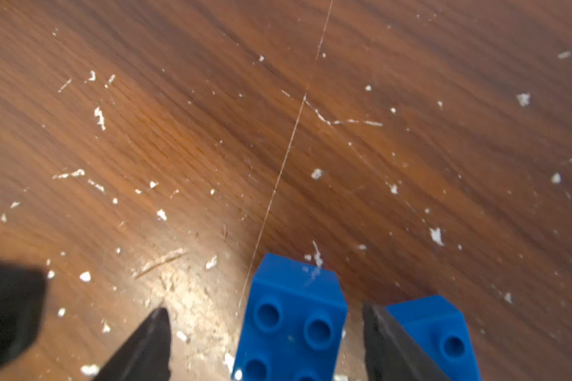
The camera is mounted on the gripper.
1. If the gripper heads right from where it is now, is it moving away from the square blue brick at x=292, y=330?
nope
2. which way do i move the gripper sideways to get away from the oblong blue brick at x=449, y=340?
left
